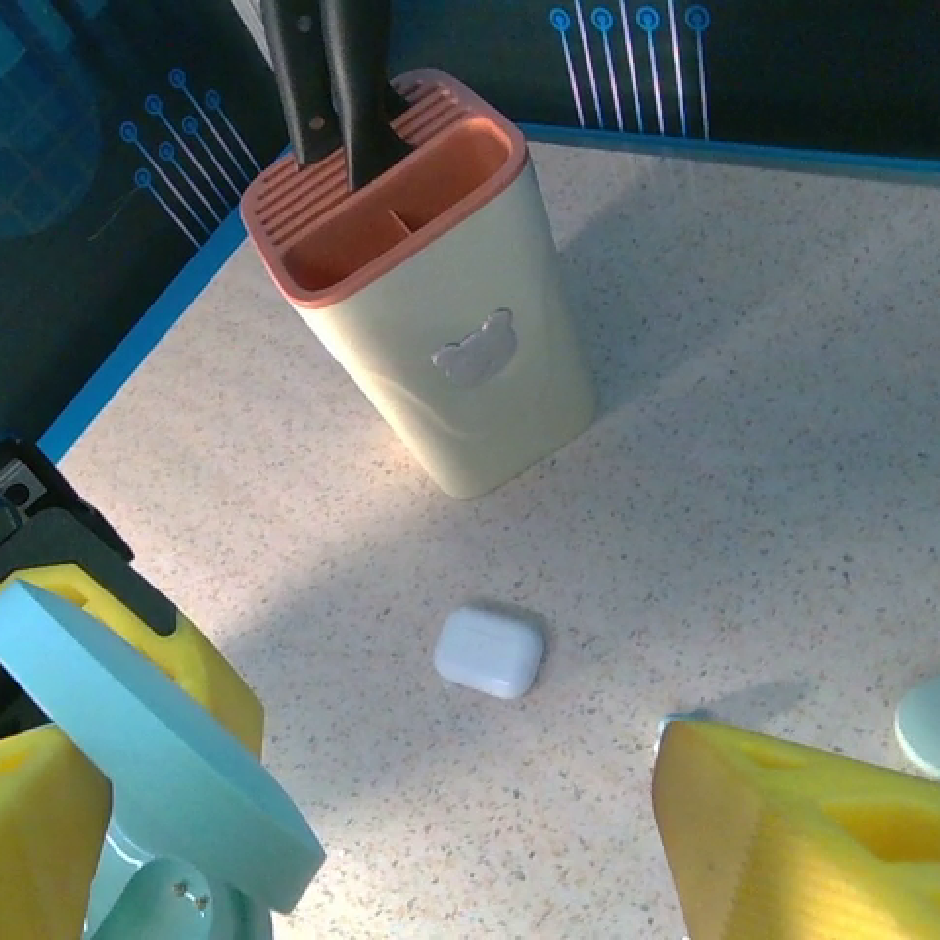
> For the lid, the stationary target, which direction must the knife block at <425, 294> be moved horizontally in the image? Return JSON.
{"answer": "left"}
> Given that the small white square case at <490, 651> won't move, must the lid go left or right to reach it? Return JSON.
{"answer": "right"}
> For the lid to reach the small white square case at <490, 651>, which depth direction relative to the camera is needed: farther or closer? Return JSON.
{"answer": "farther"}
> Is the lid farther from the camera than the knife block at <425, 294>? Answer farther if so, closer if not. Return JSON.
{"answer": "closer"}
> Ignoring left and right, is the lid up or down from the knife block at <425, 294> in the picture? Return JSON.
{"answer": "down"}
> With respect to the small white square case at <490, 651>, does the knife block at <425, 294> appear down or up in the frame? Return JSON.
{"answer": "up"}
